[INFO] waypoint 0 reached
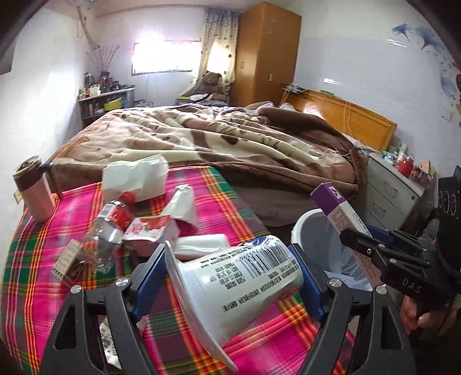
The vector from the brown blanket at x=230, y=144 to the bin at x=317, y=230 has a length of 50.3 centimetres.
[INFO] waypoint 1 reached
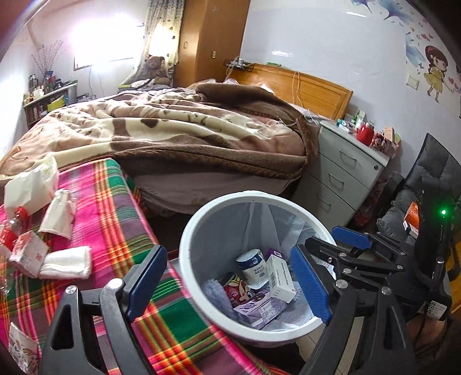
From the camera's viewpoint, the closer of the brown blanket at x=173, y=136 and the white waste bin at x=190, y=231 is the white waste bin.
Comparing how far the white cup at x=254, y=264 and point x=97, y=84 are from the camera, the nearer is the white cup at x=254, y=264.
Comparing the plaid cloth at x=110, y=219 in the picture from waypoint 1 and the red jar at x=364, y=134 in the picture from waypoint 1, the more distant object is the red jar.
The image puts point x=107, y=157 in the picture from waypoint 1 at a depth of 36.1 centimetres.
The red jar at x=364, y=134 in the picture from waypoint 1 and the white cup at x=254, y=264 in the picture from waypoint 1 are 77.5 centimetres apart.
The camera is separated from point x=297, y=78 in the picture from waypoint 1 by 108.5 centimetres.
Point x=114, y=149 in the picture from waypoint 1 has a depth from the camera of 44.0 centimetres.
